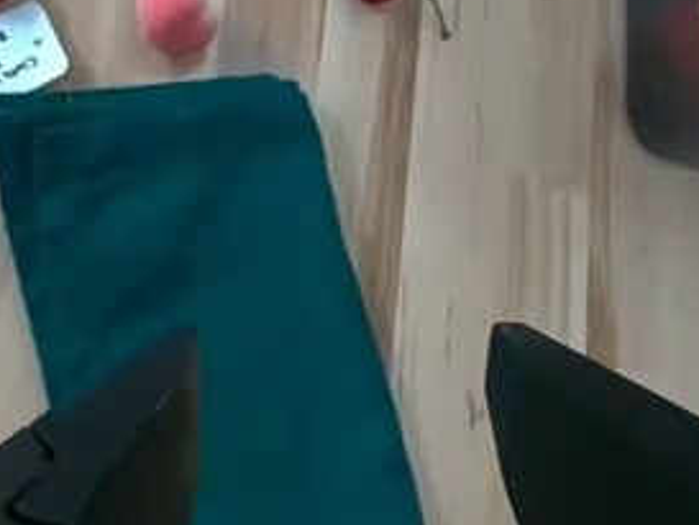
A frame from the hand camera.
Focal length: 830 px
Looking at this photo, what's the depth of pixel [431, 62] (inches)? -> Approx. 14.6 in.
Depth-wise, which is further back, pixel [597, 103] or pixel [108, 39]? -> Pixel [597, 103].
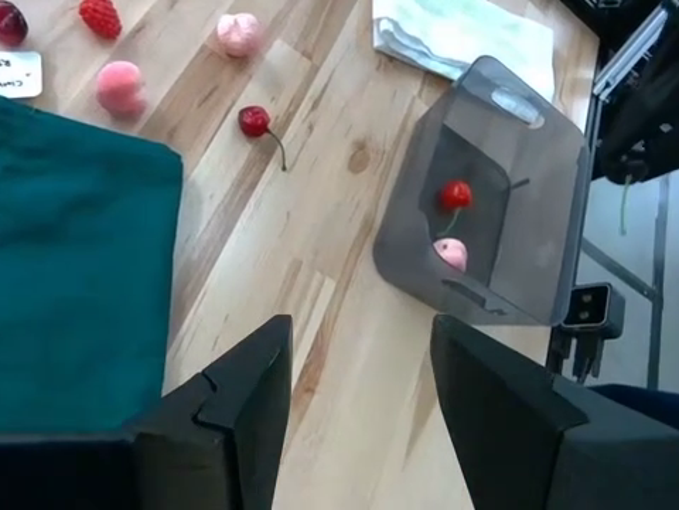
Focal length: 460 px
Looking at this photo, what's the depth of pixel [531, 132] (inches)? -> Approx. 17.2 in.
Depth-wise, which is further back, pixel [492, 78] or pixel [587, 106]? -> Pixel [587, 106].
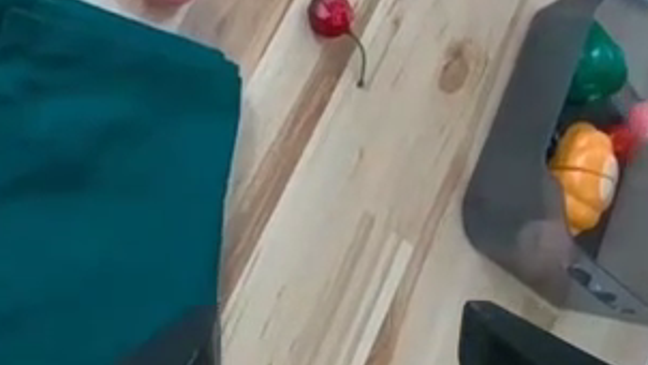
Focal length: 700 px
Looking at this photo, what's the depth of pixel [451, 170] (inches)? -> Approx. 16.6 in.
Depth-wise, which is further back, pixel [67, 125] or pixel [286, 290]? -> Pixel [286, 290].
